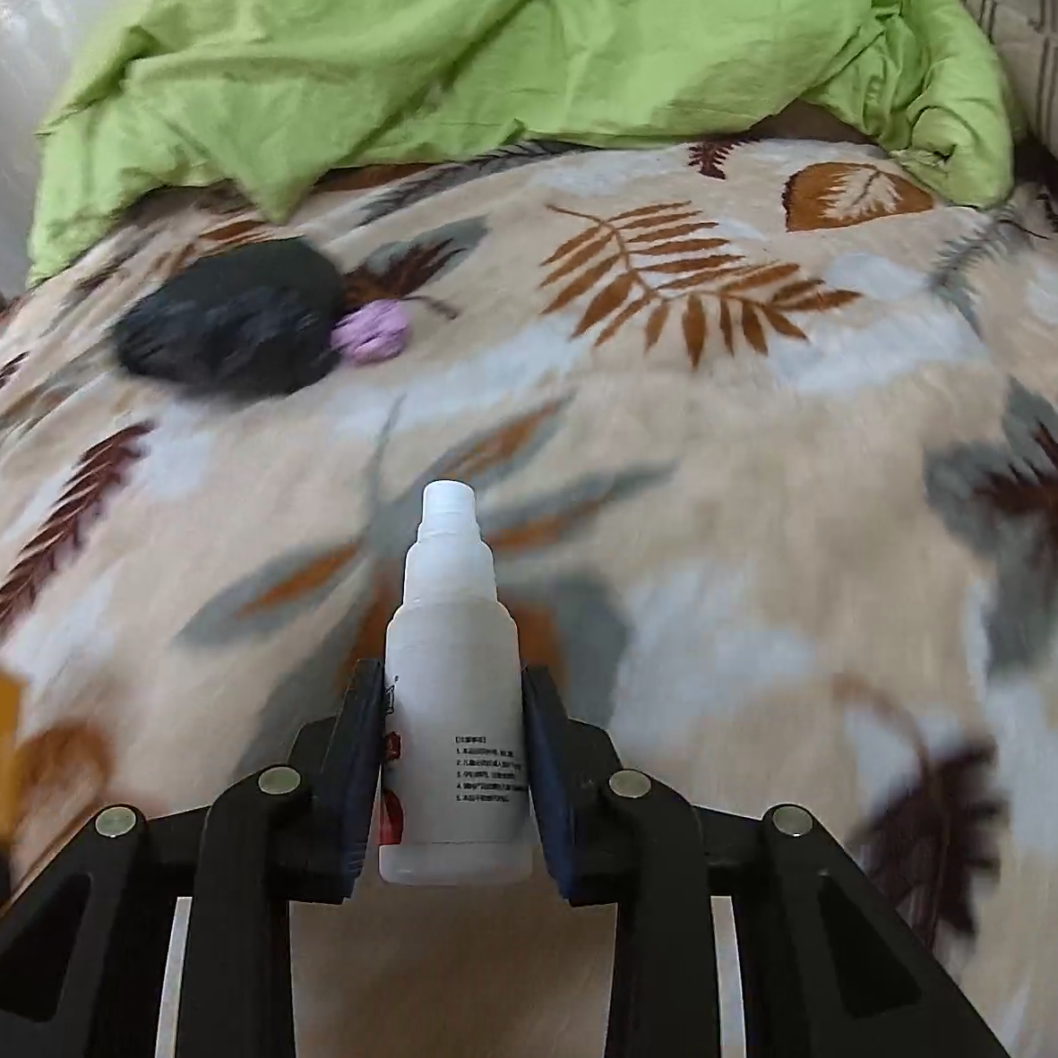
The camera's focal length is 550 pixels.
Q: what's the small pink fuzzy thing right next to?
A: a dark fuzzy object
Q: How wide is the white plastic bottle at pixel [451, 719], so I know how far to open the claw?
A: 28 mm
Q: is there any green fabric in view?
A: Yes, there's bright green fabric at the far end of the bed.
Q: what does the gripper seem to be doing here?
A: holding a white bottle over a bed
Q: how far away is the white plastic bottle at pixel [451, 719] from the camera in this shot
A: 102 mm
